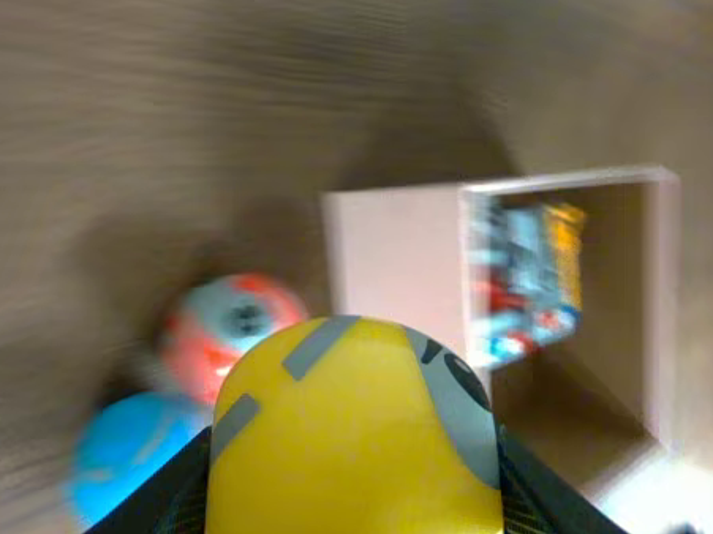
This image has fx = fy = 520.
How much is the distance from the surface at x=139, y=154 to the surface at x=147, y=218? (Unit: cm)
My estimate is 2.9 centimetres.
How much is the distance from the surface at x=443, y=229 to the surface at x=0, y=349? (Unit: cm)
My estimate is 18.5 centimetres.
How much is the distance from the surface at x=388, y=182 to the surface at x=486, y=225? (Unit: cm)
My estimate is 6.7 centimetres.
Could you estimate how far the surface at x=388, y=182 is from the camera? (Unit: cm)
It's about 31.1 centimetres away.
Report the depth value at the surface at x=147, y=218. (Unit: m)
Approximately 0.230 metres.
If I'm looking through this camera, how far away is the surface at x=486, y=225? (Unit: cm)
About 27.8 centimetres.
